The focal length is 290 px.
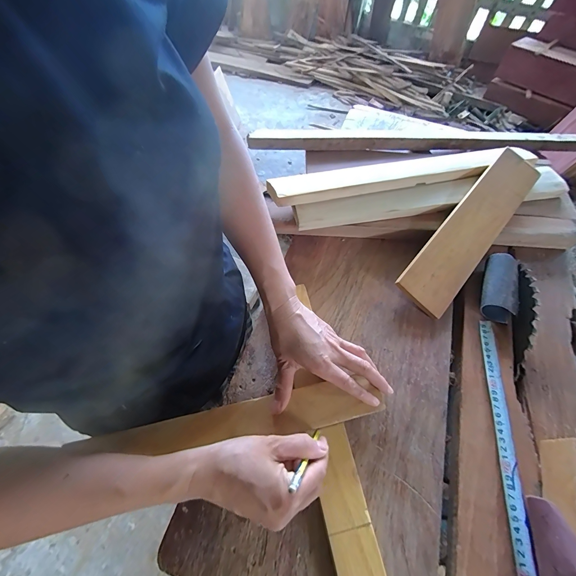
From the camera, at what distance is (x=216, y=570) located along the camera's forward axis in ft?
0.962

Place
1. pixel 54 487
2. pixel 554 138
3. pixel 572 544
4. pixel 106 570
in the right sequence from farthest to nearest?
pixel 106 570 > pixel 554 138 > pixel 572 544 > pixel 54 487

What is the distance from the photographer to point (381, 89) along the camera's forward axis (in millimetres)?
2311

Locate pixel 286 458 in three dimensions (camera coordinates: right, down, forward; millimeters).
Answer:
(-2, 162, 275)

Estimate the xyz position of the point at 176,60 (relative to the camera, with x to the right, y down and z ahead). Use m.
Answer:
(-0.070, -0.144, 0.181)

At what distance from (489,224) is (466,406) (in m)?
0.302

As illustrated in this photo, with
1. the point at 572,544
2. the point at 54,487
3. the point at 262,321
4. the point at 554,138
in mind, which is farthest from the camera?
the point at 554,138

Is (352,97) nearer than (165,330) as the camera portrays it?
No

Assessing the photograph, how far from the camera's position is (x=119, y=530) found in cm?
92.3

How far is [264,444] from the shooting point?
0.274m

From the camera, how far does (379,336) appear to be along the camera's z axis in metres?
0.432

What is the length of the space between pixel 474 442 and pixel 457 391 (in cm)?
6.5

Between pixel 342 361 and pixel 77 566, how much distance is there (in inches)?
46.15

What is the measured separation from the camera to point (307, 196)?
1.513ft

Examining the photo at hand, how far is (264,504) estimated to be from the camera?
24.5 centimetres

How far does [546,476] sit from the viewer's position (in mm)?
347

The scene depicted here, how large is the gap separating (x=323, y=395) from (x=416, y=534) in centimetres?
17.2

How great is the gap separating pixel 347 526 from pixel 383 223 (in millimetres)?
433

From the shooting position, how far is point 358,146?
0.601m

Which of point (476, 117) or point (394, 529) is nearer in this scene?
point (394, 529)

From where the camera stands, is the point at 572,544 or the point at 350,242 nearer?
the point at 572,544

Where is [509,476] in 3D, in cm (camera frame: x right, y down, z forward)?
(26.5, 22.6, 34.8)

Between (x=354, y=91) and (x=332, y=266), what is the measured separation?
8.373ft
